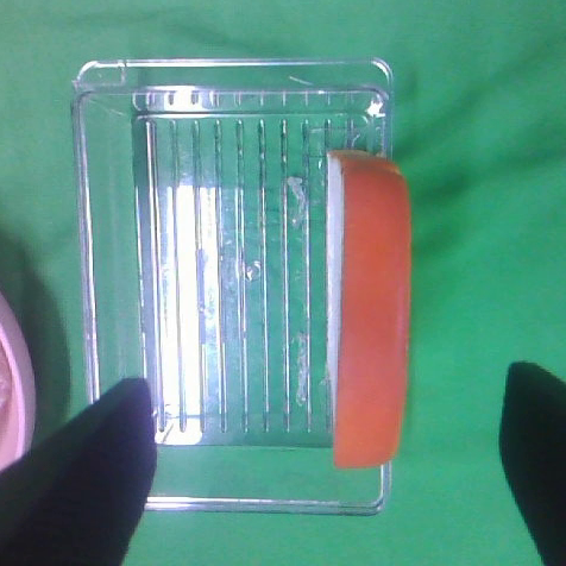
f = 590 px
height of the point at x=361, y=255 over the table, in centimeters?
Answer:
~13.7 cm
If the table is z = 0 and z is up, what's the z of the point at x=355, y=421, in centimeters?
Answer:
~13.0 cm
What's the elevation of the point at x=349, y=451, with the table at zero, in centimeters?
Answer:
~12.7 cm
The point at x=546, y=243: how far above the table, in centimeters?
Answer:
~0.0 cm
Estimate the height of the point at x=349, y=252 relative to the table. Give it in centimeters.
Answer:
~13.7 cm
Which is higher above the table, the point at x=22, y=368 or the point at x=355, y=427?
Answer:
the point at x=355, y=427
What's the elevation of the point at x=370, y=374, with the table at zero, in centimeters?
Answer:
~13.3 cm
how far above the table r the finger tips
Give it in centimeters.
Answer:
~18.2 cm
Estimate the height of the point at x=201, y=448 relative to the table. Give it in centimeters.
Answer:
~0.0 cm
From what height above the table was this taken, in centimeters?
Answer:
~29.8 cm
